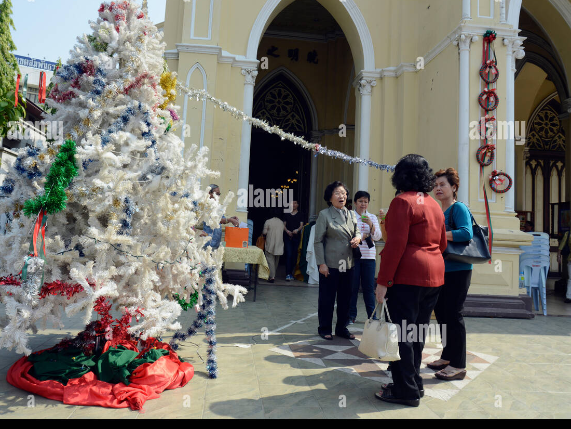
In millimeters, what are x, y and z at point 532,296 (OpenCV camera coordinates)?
(4313, 1433, 7083)

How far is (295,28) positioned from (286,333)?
11300 millimetres

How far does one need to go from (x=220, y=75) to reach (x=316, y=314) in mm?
5187

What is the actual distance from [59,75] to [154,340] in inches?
89.2

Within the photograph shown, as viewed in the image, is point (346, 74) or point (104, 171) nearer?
point (104, 171)

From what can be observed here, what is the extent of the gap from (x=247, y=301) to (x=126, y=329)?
3650 mm

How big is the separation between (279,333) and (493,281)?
12.6ft

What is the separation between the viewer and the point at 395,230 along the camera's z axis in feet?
8.84

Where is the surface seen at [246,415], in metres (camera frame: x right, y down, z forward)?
(-0.24, 1.26, 2.43)

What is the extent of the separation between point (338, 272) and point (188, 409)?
7.78ft

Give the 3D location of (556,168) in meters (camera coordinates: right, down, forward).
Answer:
(9.85, -1.67, 14.88)

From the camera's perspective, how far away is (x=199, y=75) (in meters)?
7.65

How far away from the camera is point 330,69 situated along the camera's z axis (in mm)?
13075

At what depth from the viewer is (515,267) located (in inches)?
252

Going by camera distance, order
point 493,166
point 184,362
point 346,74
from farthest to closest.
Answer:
point 346,74, point 493,166, point 184,362

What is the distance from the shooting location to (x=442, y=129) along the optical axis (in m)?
7.35

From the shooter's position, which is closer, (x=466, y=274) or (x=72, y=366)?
(x=72, y=366)

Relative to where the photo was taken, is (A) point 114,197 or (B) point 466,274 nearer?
(A) point 114,197

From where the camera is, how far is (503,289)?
20.8 ft

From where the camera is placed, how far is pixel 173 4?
8164 mm

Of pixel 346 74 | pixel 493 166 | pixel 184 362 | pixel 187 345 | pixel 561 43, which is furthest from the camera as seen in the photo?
pixel 346 74

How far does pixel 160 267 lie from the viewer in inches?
118

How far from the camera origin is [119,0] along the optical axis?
126 inches
